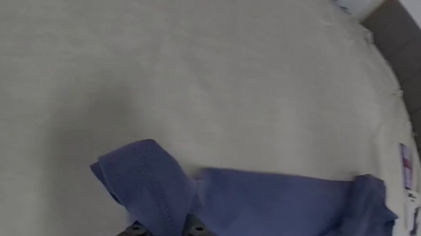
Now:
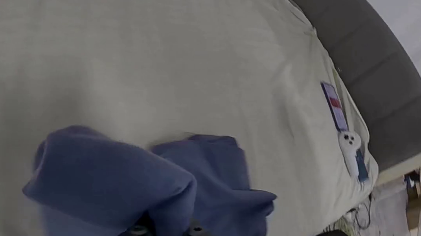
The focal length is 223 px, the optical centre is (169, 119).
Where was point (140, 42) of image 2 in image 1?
[301, 88]
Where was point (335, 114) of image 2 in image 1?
[405, 174]
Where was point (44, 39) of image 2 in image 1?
[239, 67]
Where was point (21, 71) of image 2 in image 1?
[226, 93]
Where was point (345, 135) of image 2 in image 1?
[409, 194]
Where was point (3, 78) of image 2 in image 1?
[213, 95]
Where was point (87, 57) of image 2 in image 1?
[271, 94]
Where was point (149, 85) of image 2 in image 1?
[308, 127]
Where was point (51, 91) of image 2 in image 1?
[251, 118]
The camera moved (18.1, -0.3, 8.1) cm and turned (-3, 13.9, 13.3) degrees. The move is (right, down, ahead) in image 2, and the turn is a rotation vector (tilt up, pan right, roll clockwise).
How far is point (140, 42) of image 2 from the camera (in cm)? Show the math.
In image 1: (301, 88)
Lens distortion: too large to triangulate
Depth by eye ≈ 34.6 cm
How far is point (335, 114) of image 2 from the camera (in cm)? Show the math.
In image 1: (405, 174)
Lens distortion: too large to triangulate
Depth by eye ≈ 55.2 cm
